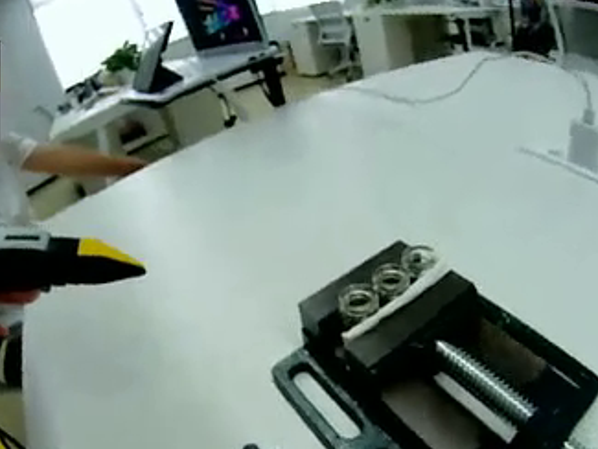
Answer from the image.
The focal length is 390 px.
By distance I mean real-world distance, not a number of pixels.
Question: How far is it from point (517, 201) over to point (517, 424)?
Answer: Roughly 0.251 metres

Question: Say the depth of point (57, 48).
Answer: Roughly 3.228 metres

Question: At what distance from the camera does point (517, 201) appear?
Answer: Roughly 0.328 metres

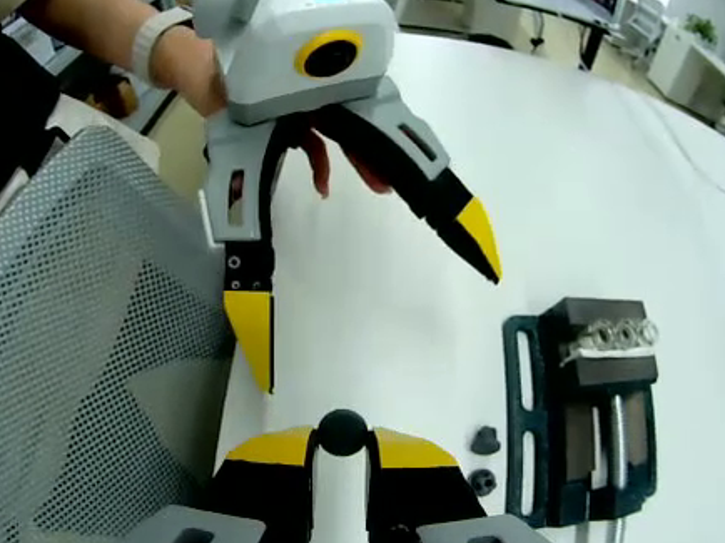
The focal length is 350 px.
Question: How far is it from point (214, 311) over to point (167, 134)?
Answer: Roughly 1.724 metres

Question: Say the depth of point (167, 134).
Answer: Roughly 1.531 metres

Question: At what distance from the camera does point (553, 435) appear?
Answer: Roughly 0.186 metres

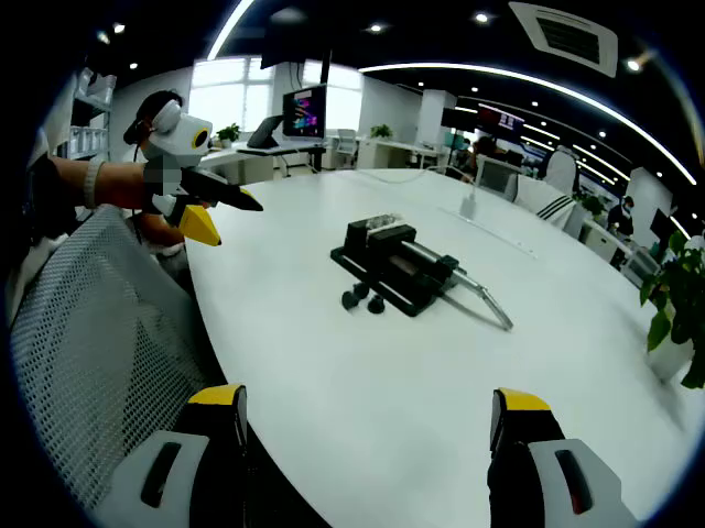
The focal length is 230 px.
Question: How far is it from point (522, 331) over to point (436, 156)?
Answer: Roughly 4.272 metres

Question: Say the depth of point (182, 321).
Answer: Roughly 0.200 metres

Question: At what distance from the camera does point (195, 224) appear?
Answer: Roughly 0.161 metres

